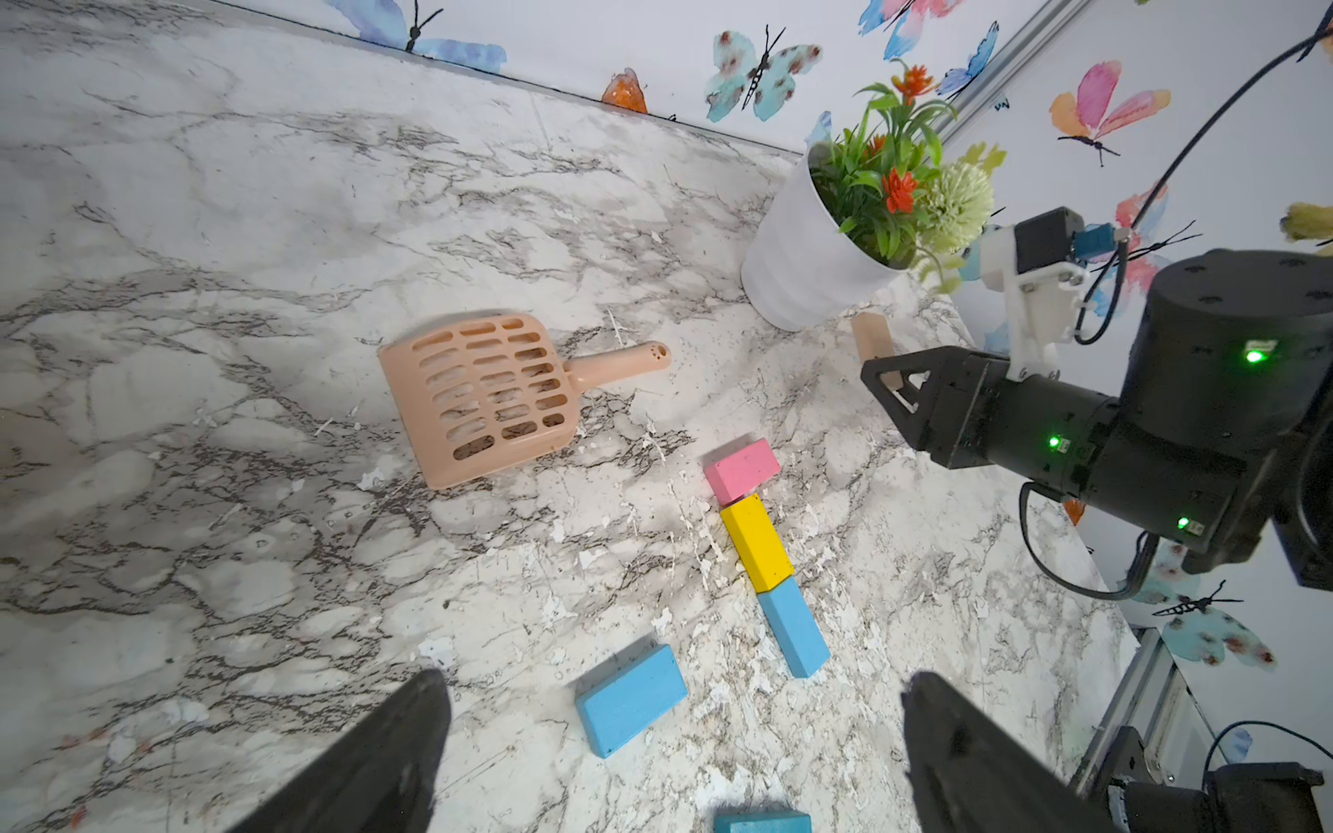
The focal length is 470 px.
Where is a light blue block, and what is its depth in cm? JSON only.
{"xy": [622, 707], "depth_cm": 25.1}
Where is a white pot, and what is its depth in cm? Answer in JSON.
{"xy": [807, 273], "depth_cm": 38.7}
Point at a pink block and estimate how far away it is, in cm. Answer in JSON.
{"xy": [738, 475], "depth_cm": 34.9}
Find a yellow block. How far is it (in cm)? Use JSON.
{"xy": [747, 522], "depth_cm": 33.5}
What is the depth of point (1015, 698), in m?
0.437
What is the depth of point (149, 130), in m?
0.258
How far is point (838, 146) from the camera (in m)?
0.390
